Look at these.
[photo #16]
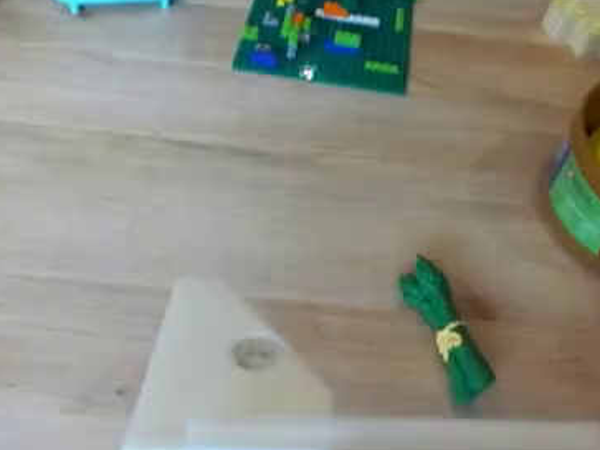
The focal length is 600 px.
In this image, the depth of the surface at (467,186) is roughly 0.50 metres.
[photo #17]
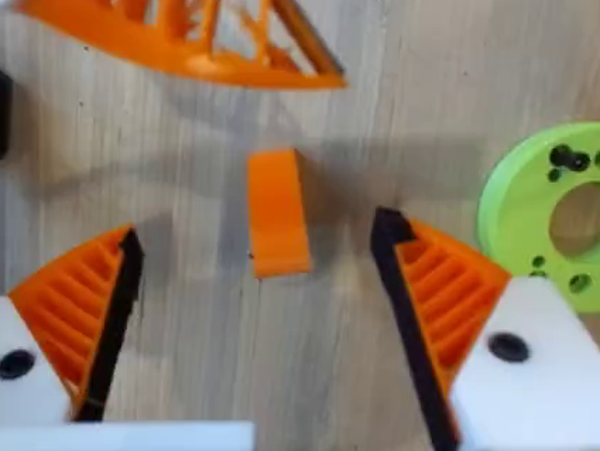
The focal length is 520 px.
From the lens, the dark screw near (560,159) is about 0.25 metres away.
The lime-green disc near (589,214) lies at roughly 0.27 metres from the camera.
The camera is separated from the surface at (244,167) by 0.26 metres.
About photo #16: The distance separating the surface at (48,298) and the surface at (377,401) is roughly 0.24 metres.
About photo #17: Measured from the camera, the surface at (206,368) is 0.28 metres away.
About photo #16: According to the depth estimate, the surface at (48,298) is 0.43 metres from the camera.
